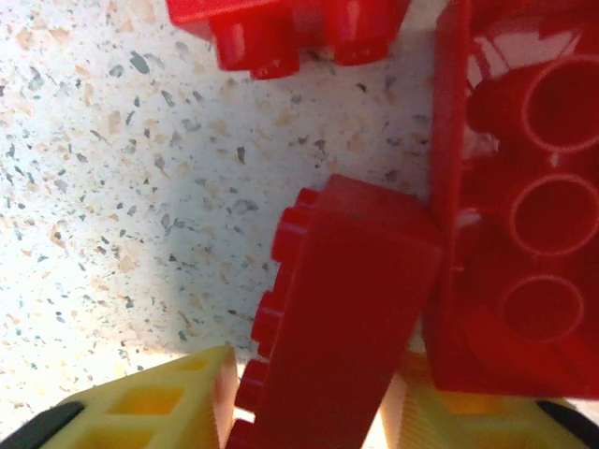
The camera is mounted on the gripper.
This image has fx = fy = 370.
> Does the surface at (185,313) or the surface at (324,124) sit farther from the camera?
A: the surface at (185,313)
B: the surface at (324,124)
A: the surface at (185,313)
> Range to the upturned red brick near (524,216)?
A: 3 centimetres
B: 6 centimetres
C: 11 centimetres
B: 6 centimetres
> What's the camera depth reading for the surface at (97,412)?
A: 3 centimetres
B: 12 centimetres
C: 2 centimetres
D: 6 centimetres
D: 6 centimetres
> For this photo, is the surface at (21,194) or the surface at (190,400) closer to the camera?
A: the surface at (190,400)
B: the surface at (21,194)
A: the surface at (190,400)
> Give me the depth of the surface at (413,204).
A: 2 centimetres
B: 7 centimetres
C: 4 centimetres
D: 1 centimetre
B: 7 centimetres
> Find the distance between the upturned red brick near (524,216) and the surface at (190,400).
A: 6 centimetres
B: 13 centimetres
A: 6 centimetres
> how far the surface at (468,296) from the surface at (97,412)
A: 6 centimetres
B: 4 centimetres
A: 6 centimetres
